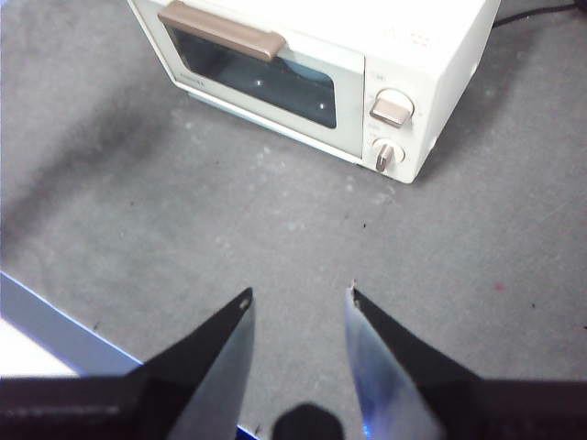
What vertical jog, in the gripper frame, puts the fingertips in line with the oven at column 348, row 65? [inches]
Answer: Move the gripper 2.6 in up.
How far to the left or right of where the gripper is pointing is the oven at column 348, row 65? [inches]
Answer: Roughly 1.7 in right for the oven at column 348, row 65.
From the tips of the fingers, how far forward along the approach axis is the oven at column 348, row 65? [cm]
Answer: 27.3 cm along the approach axis.
